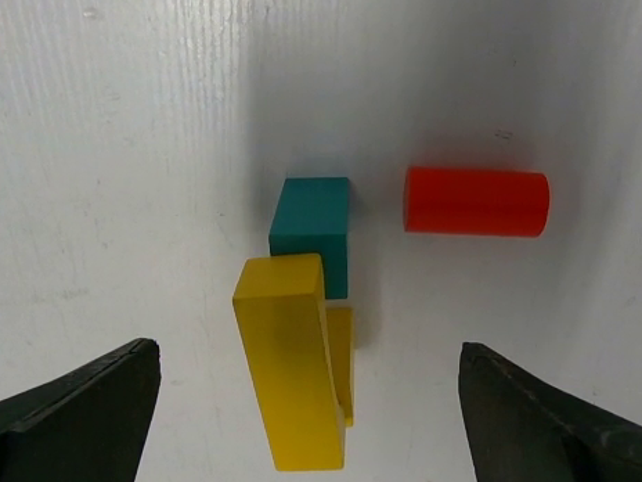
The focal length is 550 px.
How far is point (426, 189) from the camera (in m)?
0.20
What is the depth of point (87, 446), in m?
0.11
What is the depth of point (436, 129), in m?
0.20
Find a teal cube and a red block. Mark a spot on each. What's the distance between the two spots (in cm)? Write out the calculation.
Teal cube: pixel (310, 225), depth ≈ 17.9 cm
Red block: pixel (454, 201), depth ≈ 19.6 cm
Difference in the image plane ≈ 5.2 cm
Depth difference = 19.6 - 17.9 = 1.7 cm
Distance = sqrt(difference in the image plane^2 + depth difference^2) = sqrt(5.2^2 + 1.7^2) = 5.5 cm
